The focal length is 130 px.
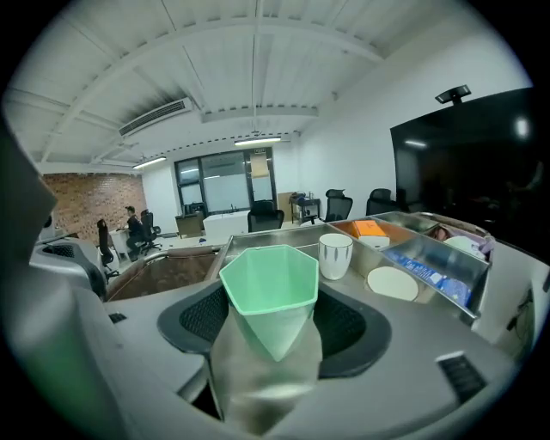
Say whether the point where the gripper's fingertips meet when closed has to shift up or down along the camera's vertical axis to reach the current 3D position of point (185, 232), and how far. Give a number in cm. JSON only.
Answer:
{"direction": "down", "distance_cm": 38.7}

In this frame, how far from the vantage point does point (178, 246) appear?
3.08m

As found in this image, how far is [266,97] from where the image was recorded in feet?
6.04

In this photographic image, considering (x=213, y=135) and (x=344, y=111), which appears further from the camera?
(x=213, y=135)

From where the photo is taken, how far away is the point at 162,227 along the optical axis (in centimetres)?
385.9

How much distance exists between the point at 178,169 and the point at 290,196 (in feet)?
13.18

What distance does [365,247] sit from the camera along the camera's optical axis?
9.93 inches

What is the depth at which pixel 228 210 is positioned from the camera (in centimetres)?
439.5

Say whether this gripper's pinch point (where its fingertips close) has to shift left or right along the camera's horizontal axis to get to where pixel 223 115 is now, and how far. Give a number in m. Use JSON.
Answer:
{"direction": "left", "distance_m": 0.965}

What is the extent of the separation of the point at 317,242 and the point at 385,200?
1.39 metres

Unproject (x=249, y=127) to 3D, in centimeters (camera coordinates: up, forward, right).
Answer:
(240.3, 299.9, -59.5)

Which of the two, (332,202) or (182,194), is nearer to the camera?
(332,202)

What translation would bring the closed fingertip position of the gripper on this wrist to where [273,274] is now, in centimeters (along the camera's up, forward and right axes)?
(0.5, 0.0, 0.8)

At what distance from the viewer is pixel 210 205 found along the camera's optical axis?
4292 mm

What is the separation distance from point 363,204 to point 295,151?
2879 mm

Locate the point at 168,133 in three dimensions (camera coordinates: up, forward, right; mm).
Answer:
(1995, 2238, -2425)

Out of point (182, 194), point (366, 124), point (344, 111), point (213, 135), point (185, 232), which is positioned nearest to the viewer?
point (366, 124)

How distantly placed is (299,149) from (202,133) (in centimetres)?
281.7

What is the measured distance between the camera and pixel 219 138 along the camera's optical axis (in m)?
3.39

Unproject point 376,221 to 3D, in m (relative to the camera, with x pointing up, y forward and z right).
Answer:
(-0.010, 0.403, 0.385)

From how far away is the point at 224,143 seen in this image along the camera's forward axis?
3.68m

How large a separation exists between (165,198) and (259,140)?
11.959 ft

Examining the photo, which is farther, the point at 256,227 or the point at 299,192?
the point at 299,192

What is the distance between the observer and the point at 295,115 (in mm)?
2244

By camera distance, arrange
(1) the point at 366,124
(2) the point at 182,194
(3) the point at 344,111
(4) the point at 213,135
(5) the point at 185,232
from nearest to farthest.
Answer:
(1) the point at 366,124, (3) the point at 344,111, (4) the point at 213,135, (5) the point at 185,232, (2) the point at 182,194

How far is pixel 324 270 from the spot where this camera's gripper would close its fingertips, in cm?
21.0

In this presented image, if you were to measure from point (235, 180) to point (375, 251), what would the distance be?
4.44 meters
